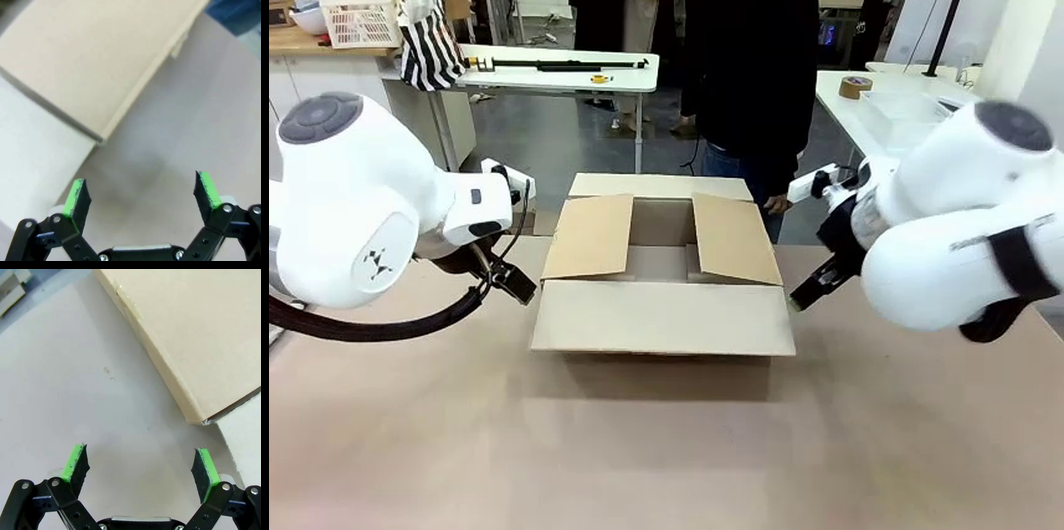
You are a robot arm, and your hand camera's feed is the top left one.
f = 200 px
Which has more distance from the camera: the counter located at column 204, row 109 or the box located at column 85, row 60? the counter
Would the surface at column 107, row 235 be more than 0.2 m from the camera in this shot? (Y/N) Y
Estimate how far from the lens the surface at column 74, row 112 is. approx. 14.2 cm
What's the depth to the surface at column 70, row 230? approx. 8.6 cm
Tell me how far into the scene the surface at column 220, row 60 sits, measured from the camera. approx. 27.9 cm
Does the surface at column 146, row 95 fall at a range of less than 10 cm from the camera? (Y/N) N
